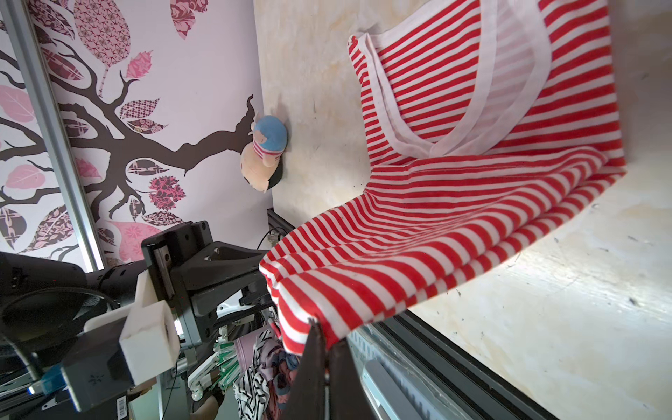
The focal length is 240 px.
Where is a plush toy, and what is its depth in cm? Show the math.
Pixel: (260, 156)
Edge pixels: (251, 184), (275, 116)
Apparent span = sqrt((275 - 251)**2 + (184 - 116)**2) = 72 px
Real span ~ 15.7 cm
Depth = focal length * real span / apparent span = 240 * 15.7 / 72 = 52.3 cm
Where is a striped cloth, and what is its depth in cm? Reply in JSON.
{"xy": [495, 147], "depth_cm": 18.7}
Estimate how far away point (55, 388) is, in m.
0.14
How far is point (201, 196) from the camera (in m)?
0.69
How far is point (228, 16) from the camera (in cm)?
63.6
